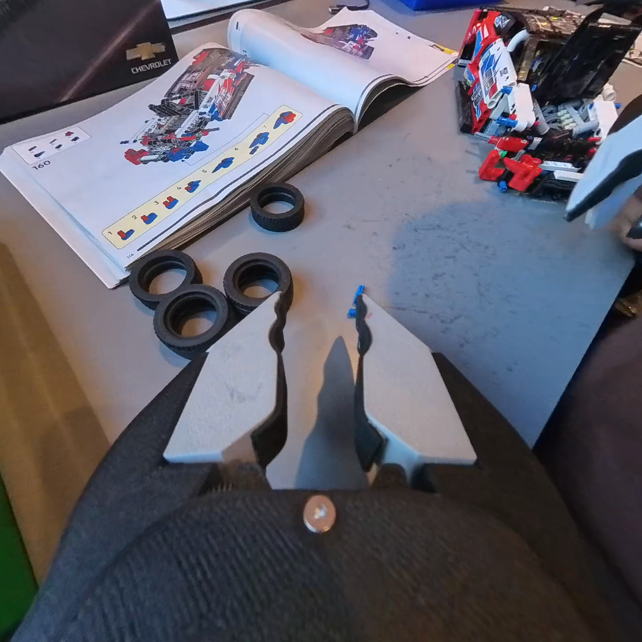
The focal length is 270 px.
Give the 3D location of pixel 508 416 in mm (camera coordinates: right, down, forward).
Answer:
(112, 57, 162)

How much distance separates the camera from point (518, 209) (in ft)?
0.800

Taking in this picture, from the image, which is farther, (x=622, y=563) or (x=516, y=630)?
(x=622, y=563)

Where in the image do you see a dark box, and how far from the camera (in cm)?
(77, 49), 26.5 cm

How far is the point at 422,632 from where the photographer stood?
0.038 meters

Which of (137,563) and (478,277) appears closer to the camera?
(137,563)

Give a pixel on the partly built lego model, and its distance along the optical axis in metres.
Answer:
[529,108], 0.238 metres

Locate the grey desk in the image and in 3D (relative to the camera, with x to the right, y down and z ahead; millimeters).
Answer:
(437,215), at (101, -91, 237)

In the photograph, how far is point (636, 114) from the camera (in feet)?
0.525

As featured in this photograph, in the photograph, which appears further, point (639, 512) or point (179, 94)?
point (179, 94)

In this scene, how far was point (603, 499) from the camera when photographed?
0.145 m

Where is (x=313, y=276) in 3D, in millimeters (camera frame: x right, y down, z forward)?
(-6, -32, 202)

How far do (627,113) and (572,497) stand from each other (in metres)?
0.229

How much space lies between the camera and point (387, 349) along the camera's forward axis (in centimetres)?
9.5

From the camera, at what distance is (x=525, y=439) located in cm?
15.7

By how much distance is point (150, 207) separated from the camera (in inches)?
8.15

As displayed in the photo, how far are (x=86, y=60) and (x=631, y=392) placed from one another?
0.526 m

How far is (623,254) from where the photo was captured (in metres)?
0.224

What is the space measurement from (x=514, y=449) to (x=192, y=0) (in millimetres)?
664

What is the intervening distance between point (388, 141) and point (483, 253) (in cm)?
15.8

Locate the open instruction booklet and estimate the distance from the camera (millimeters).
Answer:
[165,155], 235 millimeters
